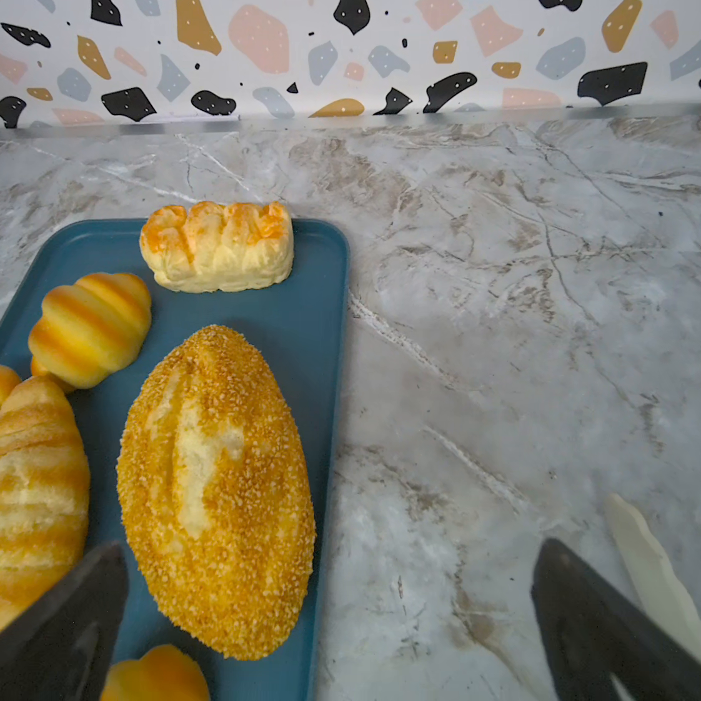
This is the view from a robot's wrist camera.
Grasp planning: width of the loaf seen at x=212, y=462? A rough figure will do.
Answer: 9 cm
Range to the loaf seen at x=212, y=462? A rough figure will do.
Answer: 21 cm
